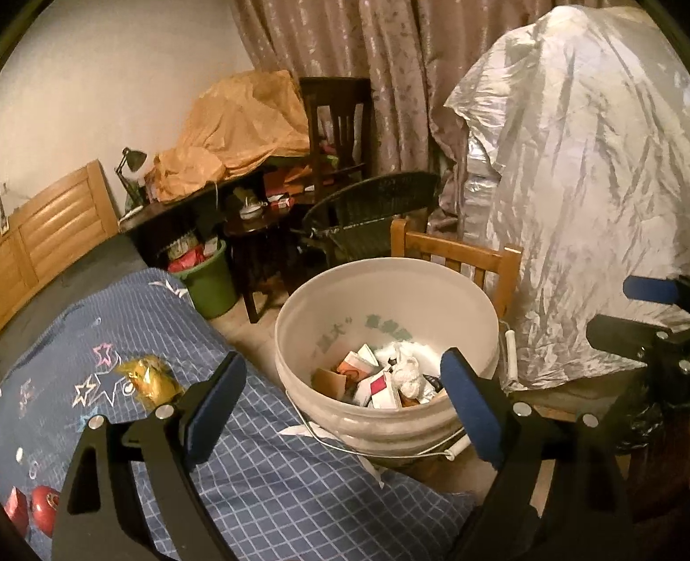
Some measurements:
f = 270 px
Estimate the camera's range to the spot at pixel (x=132, y=334). Measure in inches.

Roughly 14.3 in.

In this picture, how far from the camera is the spot at pixel (x=168, y=212)? Measure in inches.

Roughly 42.5 in.

Is the spot at pixel (x=331, y=509) nearer the camera than the spot at pixel (x=145, y=130) is?

Yes.

Need depth of the spot at pixel (x=257, y=164) from the camera. Measure in inches.

Roughly 45.7 in.

Where along the depth axis is the spot at pixel (x=388, y=249), counting from the camera? Measure in inches.

Roughly 40.0 in.

